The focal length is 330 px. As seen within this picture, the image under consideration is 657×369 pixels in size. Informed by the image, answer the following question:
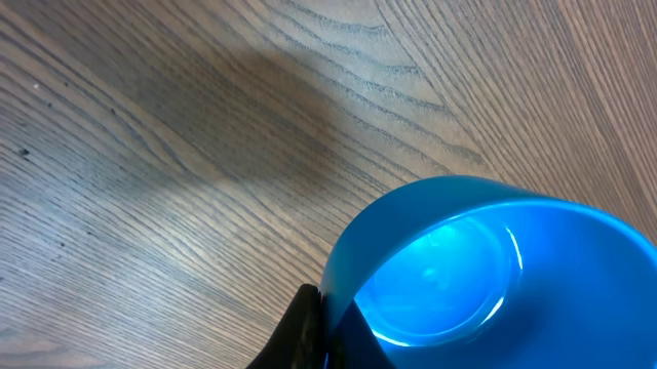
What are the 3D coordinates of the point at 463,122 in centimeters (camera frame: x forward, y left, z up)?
(21.9, -8.8, 4.2)

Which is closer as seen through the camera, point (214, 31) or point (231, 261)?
point (214, 31)

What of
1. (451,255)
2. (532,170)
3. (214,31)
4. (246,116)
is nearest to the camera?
(451,255)

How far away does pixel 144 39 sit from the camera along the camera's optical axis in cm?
15.8

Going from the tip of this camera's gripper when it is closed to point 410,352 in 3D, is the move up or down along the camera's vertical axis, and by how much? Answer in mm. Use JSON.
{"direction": "down", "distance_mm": 27}

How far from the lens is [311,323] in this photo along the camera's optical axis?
7.2 cm

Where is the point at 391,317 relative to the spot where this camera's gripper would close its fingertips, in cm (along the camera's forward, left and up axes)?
(2.2, -2.3, -1.3)

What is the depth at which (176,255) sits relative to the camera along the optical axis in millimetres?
208

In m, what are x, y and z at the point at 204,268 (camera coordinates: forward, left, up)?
(0.216, 0.081, -0.054)

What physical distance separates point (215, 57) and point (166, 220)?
9.8 centimetres

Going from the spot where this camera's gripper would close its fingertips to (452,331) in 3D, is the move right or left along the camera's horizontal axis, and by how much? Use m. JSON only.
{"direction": "right", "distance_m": 0.046}

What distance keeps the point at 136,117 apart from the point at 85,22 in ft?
0.150

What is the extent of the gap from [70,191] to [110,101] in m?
0.055

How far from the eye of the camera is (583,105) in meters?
0.239

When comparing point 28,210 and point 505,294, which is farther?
point 28,210

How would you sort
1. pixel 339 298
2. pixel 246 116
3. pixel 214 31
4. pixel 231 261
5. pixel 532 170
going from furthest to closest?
pixel 532 170, pixel 231 261, pixel 246 116, pixel 214 31, pixel 339 298

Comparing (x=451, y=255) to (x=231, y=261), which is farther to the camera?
(x=231, y=261)

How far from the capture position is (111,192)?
18.3 cm

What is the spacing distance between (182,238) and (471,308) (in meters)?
0.165

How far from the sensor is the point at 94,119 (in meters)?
0.167

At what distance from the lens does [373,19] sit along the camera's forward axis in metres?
0.180

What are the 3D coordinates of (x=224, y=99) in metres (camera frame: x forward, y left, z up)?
(0.178, 0.056, 0.046)

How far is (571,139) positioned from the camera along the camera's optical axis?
0.249 meters

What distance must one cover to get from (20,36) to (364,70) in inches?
6.42

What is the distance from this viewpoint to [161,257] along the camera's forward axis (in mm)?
206

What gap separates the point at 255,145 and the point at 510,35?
0.556ft

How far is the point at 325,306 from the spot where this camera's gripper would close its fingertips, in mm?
15
